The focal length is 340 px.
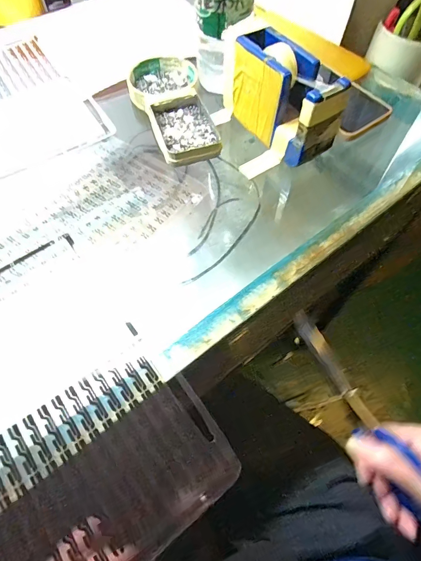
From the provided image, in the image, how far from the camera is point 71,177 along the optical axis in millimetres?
341

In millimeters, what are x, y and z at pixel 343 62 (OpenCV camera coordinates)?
(171, -280, 436)

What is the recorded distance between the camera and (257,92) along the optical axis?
0.330 meters

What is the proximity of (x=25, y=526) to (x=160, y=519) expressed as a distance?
0.080 meters

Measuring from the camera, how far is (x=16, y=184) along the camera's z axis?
0.338 m

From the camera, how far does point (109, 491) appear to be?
0.216 metres

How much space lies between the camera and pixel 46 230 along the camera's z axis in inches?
12.14

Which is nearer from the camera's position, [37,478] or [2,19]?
[37,478]

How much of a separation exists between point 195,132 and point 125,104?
0.103 metres

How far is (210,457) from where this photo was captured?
23.0 centimetres

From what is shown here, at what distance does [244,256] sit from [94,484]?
0.340 meters

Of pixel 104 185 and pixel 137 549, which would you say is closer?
pixel 137 549

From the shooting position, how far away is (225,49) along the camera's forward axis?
1.132 ft

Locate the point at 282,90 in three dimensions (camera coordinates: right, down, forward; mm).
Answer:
(65, -171, 306)

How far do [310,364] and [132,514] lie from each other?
0.271 m

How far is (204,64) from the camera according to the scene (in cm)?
38.3

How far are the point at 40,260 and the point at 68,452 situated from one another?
0.515ft

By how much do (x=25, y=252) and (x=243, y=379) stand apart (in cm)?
27.6

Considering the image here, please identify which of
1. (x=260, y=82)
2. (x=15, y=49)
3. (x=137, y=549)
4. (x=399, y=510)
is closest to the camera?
(x=137, y=549)

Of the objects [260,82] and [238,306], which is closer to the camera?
[238,306]

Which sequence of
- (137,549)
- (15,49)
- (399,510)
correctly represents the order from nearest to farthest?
(137,549), (399,510), (15,49)

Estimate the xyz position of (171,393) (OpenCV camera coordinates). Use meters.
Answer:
(-0.027, 0.079, 0.240)

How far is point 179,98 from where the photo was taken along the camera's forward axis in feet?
1.232
